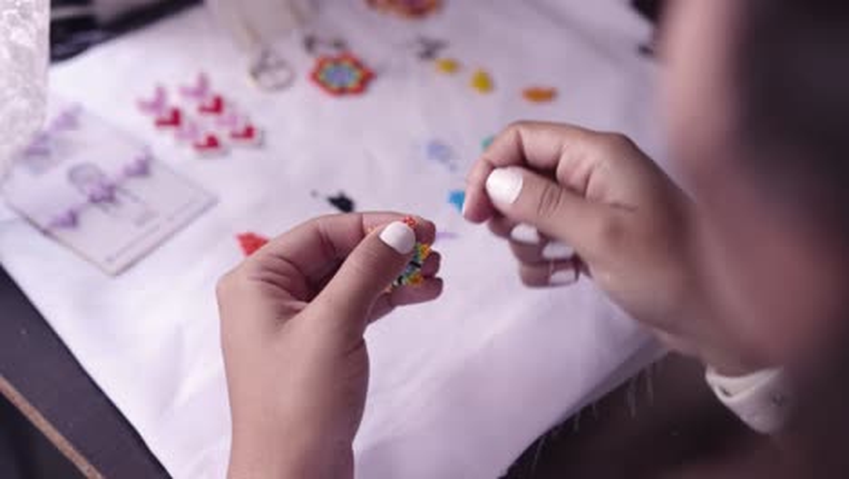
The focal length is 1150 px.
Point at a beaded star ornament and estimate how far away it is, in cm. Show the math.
Pixel: (414, 263)
Opposite edges: (409, 285), (414, 220)
Apparent span = √((414 − 409)² + (285 − 220)²) = 65 px
Physical span ≈ 2.8 cm
Distance from the camera = focal length × physical span ÷ apparent span = 1150 × 2.8 ÷ 65 = 49.5 cm
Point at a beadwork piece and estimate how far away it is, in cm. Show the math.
Pixel: (341, 75)
Opposite edges: (312, 71), (372, 77)
Apparent span = √((372 − 312)² + (77 − 71)²) = 60 px
Physical span ≈ 3.3 cm
Distance from the camera = focal length × physical span ÷ apparent span = 1150 × 3.3 ÷ 60 = 63.2 cm
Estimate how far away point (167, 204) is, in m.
0.573
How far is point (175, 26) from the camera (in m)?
0.668
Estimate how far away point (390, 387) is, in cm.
51.6
